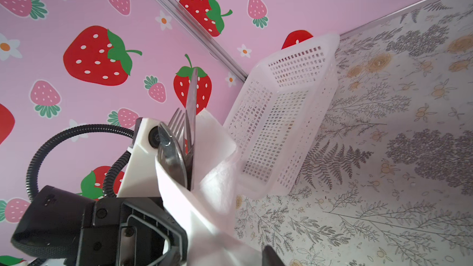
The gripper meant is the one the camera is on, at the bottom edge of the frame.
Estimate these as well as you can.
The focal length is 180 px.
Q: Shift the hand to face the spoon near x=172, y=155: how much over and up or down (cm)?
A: left: 3.1, up: 3.2
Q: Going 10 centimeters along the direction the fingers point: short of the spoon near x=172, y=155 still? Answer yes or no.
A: no
